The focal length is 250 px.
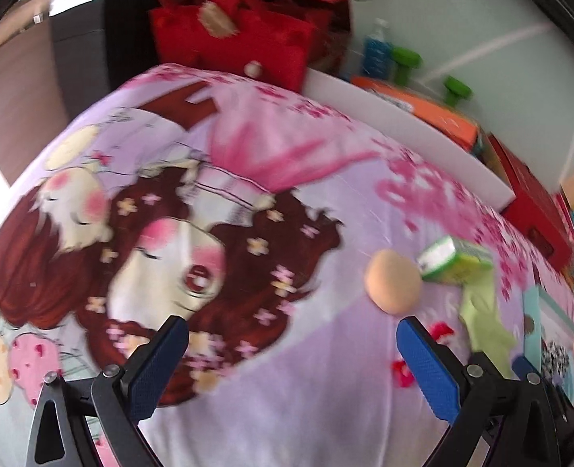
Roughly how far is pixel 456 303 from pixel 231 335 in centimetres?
20.1

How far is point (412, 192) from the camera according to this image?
0.252 meters

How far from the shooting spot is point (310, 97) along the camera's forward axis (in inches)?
13.70

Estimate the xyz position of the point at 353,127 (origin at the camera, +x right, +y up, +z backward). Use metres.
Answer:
(0.088, 0.142, -0.302)

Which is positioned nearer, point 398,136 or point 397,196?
point 397,196

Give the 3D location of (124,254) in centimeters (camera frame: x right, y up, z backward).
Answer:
(-11.5, -1.3, -14.7)

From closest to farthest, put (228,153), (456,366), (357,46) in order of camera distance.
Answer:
1. (456,366)
2. (228,153)
3. (357,46)

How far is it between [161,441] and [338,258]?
0.176m

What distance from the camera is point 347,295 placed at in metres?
0.167

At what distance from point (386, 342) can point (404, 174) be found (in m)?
0.200

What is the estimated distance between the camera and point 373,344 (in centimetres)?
15.0

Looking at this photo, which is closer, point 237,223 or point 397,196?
point 237,223

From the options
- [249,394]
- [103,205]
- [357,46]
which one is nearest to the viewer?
[249,394]

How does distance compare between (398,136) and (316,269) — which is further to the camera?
(398,136)

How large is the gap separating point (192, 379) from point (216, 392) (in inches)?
0.63

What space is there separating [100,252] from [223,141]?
0.150m

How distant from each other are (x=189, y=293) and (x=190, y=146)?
139 millimetres

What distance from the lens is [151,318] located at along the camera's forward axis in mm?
131

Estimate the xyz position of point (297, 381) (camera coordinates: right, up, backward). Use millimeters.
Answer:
(6, -88, -129)

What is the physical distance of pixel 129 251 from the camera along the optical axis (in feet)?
0.489

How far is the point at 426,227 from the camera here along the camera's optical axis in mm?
228

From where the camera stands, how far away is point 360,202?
22.3 cm

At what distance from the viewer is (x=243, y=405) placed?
0.116 m
